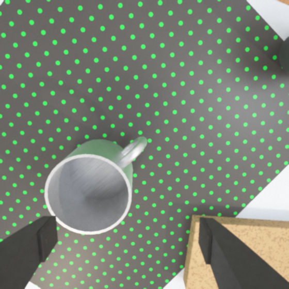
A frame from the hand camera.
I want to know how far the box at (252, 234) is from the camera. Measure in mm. ~315 mm
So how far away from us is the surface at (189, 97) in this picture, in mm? ~292 mm
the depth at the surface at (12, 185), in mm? ~309 mm
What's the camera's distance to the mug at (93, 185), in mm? ~309 mm
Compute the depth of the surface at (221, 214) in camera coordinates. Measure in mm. ~330 mm
